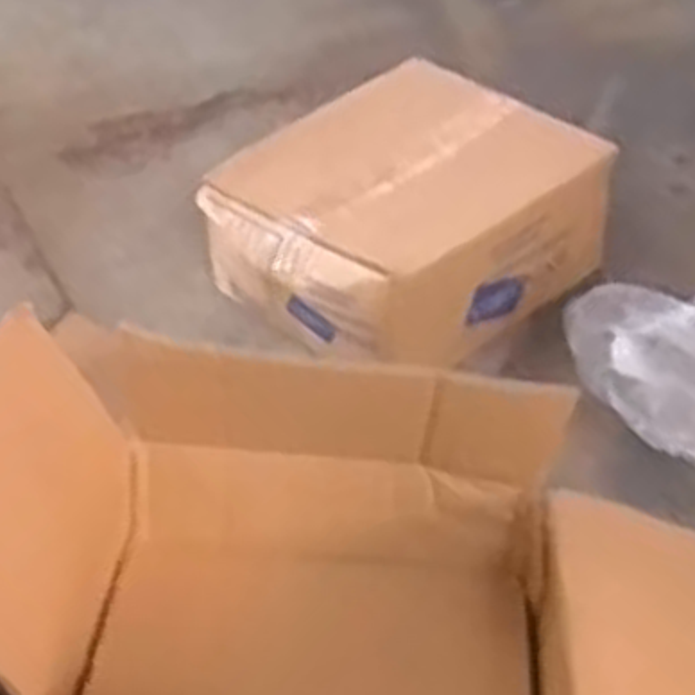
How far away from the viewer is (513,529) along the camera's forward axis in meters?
0.974

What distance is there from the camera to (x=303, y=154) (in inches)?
52.38

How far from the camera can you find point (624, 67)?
1782 millimetres

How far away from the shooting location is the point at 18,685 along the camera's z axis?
724 millimetres

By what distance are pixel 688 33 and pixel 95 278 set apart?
2.972 ft

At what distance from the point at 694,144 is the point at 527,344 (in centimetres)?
47.0

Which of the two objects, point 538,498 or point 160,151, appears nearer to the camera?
point 538,498

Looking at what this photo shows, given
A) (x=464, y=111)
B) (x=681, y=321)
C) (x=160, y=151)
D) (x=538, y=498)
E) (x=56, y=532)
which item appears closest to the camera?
(x=56, y=532)

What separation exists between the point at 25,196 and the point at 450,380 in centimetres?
77.8

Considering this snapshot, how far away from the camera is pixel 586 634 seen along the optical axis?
2.692ft

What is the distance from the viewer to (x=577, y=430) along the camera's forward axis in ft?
3.976

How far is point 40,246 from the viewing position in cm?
142.6

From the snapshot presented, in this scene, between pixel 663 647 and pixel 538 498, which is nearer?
pixel 663 647

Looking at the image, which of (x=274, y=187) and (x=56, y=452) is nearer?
(x=56, y=452)

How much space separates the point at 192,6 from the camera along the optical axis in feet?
6.176

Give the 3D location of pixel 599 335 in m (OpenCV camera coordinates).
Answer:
(0.221, -0.010, 1.190)

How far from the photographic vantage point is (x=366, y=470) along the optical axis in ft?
3.140

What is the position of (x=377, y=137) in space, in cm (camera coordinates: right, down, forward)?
(2.9, -21.1, 136.0)

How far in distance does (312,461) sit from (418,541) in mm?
101

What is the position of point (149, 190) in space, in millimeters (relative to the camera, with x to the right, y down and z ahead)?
(-221, -175, 1494)

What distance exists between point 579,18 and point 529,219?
743 millimetres

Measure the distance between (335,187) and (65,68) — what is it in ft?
1.906

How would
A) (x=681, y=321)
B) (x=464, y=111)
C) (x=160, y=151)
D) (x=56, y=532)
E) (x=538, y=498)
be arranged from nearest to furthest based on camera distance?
(x=56, y=532), (x=538, y=498), (x=681, y=321), (x=464, y=111), (x=160, y=151)
